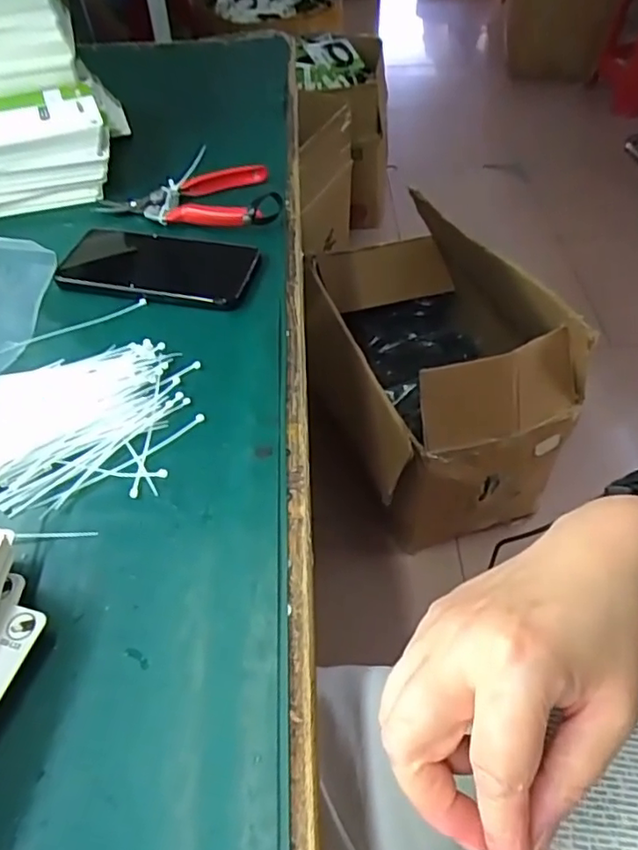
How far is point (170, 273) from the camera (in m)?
0.49
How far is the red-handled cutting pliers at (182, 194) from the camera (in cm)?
55.9
